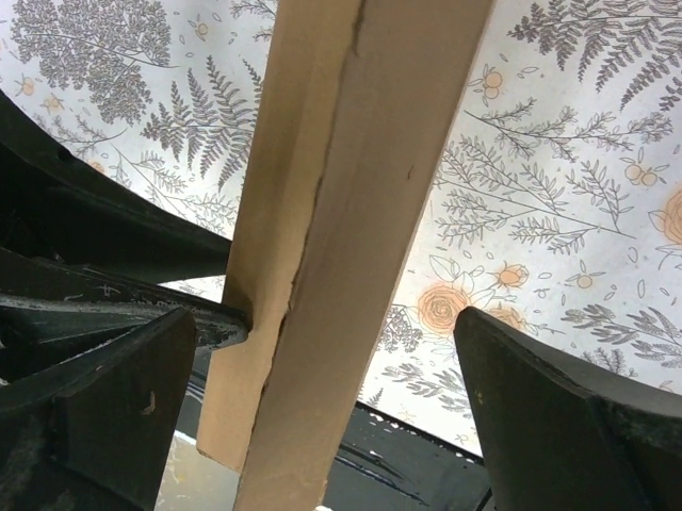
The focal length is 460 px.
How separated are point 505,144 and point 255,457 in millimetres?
245

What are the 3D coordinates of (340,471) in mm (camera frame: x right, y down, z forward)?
(-1, 197, 418)

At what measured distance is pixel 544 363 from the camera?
3.77 inches

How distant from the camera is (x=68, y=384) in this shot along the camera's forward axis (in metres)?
0.082

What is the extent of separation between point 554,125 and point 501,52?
5.7cm

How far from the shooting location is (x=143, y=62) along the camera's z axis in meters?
0.358

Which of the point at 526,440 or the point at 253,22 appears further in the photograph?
the point at 253,22

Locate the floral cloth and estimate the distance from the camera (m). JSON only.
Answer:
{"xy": [617, 160], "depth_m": 0.294}

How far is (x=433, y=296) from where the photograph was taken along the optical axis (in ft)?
1.150

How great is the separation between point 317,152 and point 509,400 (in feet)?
0.298

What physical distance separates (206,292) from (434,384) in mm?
209

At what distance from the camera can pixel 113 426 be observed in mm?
92

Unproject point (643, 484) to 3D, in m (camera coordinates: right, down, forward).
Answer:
(0.041, 0.031, 0.062)

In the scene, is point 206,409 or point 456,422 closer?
point 206,409

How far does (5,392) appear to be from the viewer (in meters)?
0.080

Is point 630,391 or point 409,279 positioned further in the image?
point 409,279

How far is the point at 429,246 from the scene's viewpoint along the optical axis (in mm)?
341

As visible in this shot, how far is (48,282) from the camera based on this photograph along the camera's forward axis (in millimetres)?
138
